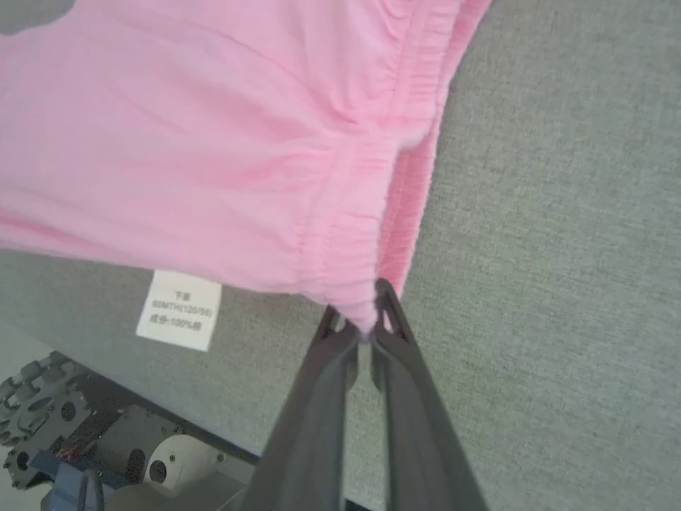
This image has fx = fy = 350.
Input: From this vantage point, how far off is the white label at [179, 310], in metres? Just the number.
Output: 0.185
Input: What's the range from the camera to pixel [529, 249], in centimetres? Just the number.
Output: 13.7
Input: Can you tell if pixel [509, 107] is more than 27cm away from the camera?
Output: No
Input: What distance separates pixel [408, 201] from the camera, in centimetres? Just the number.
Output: 14.9
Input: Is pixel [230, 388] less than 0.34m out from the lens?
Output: Yes
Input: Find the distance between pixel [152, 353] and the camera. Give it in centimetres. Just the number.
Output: 18.8
